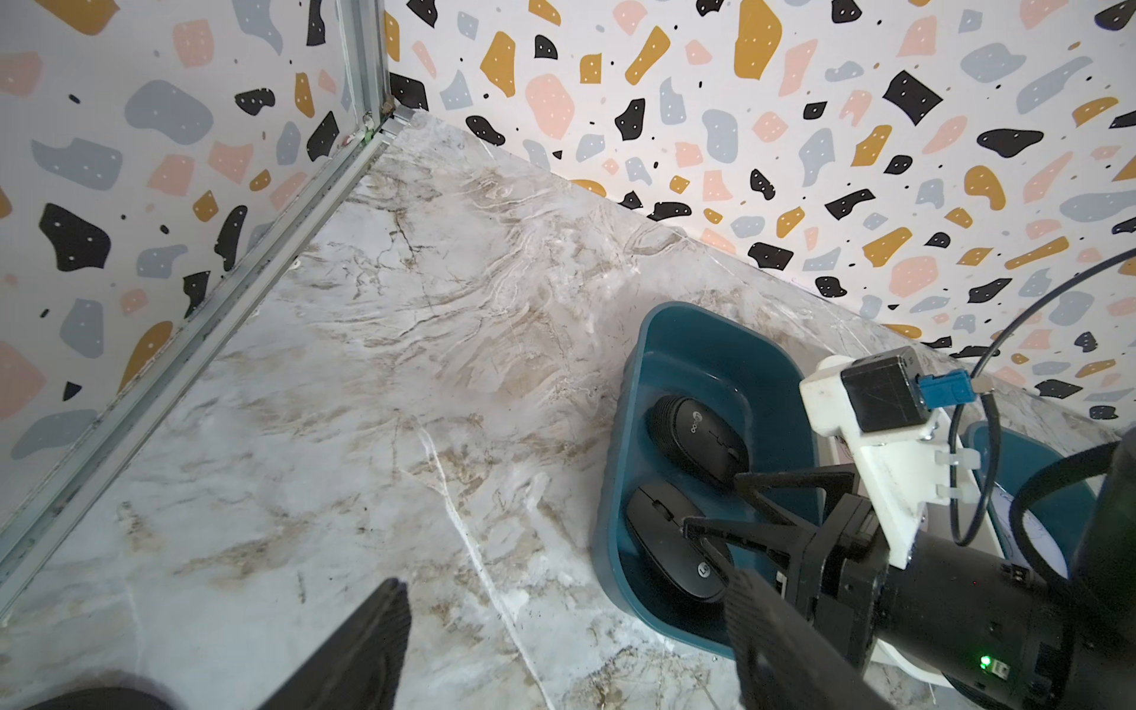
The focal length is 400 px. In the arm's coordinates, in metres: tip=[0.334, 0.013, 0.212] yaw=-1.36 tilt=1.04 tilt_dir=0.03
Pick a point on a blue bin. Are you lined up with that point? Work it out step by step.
Blue bin: pixel (704, 358)
Where the gripper would land if lowered vertically: (470, 615)
Error right in the image: about 0.198 m
Error up in the image: about 0.201 m
Image right, in the arm's axes = (cos(yaw), sin(yaw)) = (cos(-1.36), sin(-1.36)) = (0.209, -0.978)
Image up, in the arm's axes = (-sin(yaw), cos(yaw)) = (0.978, 0.209)
Move = error right * image right + error up * image up = 0.198 * (0.209, -0.978) + 0.201 * (0.978, 0.209) = (0.238, -0.152) m
Target = tip + move = (0.334, 0.013) + (0.238, -0.152) = (0.572, -0.139) m
Distance to move = sqrt(0.238^2 + (-0.152)^2) = 0.282 m
Lined up (within 0.02 m)? 0.282 >= 0.02, so no
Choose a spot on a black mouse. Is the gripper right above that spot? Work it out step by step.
Black mouse: pixel (660, 506)
Where the gripper would land if lowered vertically: (470, 615)
Error right in the image: about 0.134 m
Error up in the image: about 0.067 m
Image right, in the arm's axes = (cos(yaw), sin(yaw)) = (cos(-1.36), sin(-1.36)) = (0.209, -0.978)
Image up, in the arm's axes = (-sin(yaw), cos(yaw)) = (0.978, 0.209)
Move = error right * image right + error up * image up = 0.134 * (0.209, -0.978) + 0.067 * (0.978, 0.209) = (0.094, -0.117) m
Target = tip + move = (0.334, 0.013) + (0.094, -0.117) = (0.428, -0.104) m
Distance to move = sqrt(0.094^2 + (-0.117)^2) = 0.150 m
Lined up (within 0.02 m)? 0.150 >= 0.02, so no
